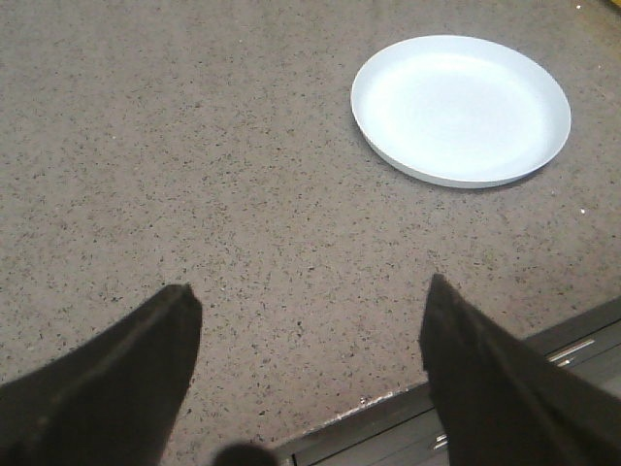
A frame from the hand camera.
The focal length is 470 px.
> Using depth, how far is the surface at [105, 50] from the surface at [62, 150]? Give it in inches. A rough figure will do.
5
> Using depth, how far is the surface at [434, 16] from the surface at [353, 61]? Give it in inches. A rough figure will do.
5
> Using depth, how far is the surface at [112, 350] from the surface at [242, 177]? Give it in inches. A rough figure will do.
12
